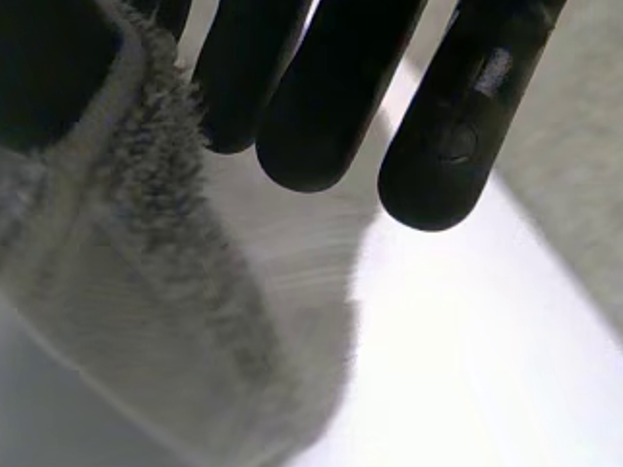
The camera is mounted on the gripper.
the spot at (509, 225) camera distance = 62.7 cm
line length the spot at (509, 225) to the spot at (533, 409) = 18.8 cm
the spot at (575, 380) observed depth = 53.9 cm
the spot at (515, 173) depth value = 67.5 cm
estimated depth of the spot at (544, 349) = 53.6 cm
